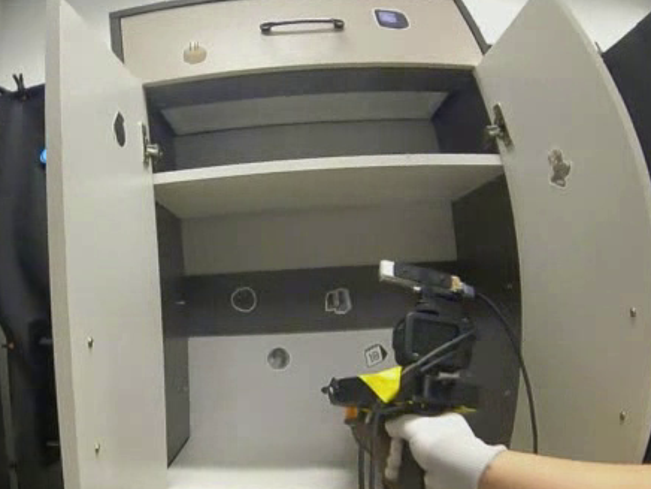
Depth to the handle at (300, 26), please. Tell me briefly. 593 mm.
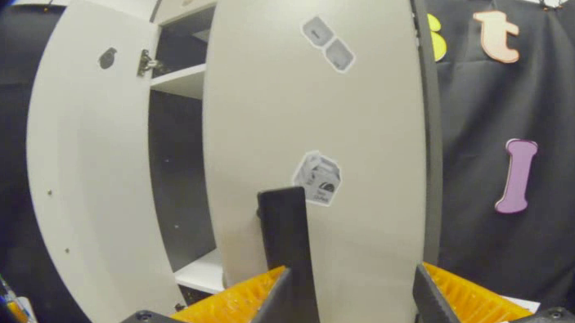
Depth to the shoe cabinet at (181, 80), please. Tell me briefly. 446 mm.
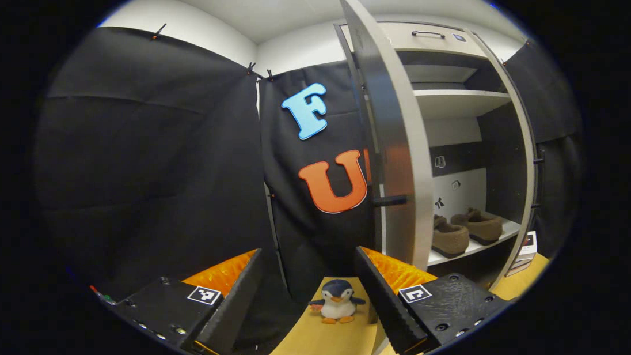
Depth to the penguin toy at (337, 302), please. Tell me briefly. 494 mm.
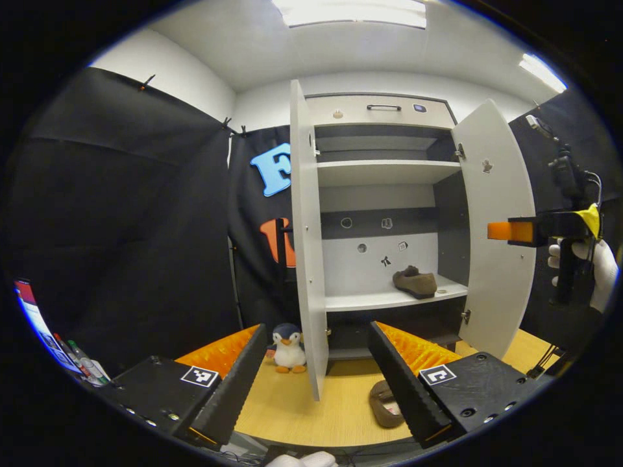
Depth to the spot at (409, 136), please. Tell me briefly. 580 mm.
